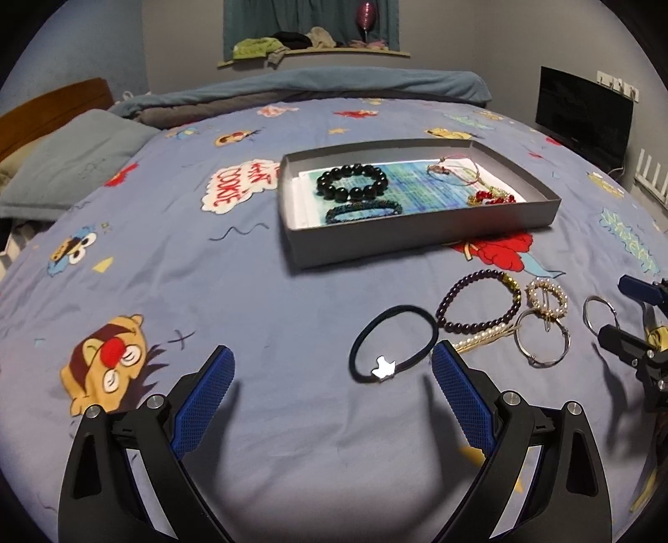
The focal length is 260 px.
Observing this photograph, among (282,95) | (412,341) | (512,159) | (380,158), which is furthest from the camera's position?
(282,95)

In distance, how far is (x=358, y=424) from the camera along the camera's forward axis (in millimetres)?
112

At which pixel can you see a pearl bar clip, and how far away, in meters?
(487, 336), 0.138 meters

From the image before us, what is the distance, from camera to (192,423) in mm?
66

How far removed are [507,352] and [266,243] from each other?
0.677ft

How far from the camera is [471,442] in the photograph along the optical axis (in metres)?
0.064

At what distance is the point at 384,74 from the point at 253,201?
1049 mm

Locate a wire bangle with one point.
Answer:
[543,341]

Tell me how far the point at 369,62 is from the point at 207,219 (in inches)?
89.27

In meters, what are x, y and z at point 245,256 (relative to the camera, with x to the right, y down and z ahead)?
(-0.075, -0.017, 0.211)

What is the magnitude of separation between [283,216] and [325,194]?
0.290 feet

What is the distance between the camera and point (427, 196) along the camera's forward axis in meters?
0.264

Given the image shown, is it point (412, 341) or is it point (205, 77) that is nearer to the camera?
point (412, 341)

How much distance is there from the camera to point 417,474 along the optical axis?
0.291 ft

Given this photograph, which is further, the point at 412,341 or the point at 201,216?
the point at 201,216

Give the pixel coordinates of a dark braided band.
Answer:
[363, 206]

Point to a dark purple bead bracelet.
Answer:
[480,307]

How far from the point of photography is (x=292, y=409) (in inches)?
4.70

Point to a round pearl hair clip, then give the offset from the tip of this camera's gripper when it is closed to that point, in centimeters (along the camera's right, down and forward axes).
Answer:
[548, 298], offset (16.8, -1.7, 1.9)

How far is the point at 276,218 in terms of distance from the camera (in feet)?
0.804

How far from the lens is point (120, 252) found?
0.730 feet

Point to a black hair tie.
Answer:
(395,343)

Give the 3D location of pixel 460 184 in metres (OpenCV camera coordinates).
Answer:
(0.161, -0.115, 0.283)
